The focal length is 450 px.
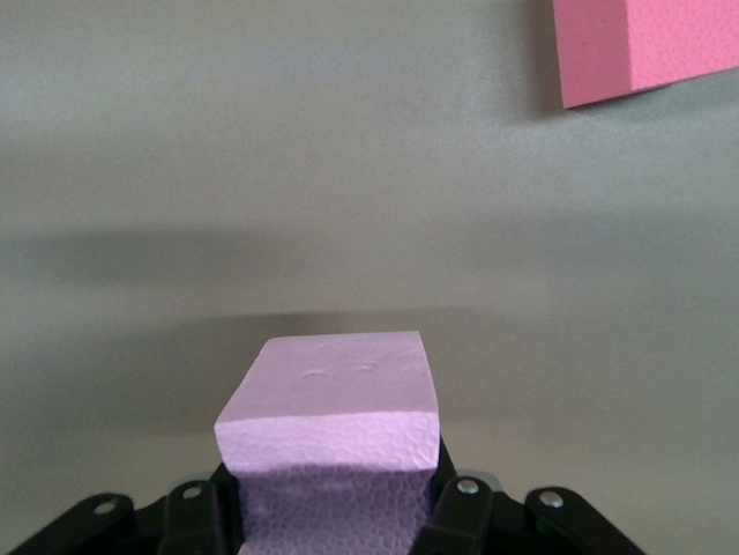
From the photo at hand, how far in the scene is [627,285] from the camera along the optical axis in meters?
0.253

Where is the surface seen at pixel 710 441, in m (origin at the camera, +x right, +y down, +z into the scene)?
(0.214, 0.102, 0.279)

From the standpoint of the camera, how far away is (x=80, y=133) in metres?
0.226

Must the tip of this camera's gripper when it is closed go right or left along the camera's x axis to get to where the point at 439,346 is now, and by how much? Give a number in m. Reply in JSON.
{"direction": "right", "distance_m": 0.050}

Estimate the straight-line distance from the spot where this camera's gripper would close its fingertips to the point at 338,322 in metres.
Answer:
0.097

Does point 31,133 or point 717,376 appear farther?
point 717,376

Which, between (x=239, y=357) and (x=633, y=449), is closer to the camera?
(x=239, y=357)

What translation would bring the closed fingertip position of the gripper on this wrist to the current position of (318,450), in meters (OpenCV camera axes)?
(-0.003, -0.017, -0.051)

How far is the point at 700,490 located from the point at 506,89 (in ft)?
0.924

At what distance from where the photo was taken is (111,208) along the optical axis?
0.235 metres

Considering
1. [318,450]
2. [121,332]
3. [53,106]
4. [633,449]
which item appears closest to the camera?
[318,450]

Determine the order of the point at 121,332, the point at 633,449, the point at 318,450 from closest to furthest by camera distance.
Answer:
the point at 318,450 < the point at 121,332 < the point at 633,449

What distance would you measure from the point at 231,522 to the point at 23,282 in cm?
20.7

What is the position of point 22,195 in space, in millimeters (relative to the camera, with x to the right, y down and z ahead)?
(-184, -44, 233)

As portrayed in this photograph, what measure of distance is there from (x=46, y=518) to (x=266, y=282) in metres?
0.212

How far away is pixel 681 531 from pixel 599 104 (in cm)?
28.0

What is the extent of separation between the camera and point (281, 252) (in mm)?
243

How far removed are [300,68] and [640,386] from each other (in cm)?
26.5

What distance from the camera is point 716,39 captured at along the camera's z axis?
16.9 cm

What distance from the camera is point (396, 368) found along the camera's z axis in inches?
5.40

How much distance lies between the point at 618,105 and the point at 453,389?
178mm

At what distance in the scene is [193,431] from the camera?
0.267m

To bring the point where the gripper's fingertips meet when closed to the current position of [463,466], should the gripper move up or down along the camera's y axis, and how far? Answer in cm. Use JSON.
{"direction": "down", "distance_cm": 5.7}

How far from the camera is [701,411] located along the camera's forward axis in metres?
0.274

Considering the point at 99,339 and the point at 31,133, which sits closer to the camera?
the point at 31,133

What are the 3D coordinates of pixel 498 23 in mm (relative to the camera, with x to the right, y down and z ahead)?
(62, -126, 219)

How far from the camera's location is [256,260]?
0.244 m
